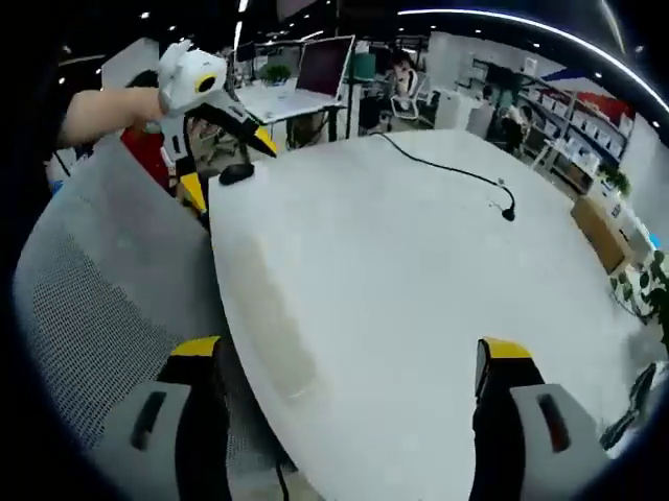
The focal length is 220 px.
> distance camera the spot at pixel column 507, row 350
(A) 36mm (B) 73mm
(B) 73mm
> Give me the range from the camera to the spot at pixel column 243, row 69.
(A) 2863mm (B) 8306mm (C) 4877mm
(A) 2863mm
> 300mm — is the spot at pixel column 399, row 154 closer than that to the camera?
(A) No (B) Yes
(A) No
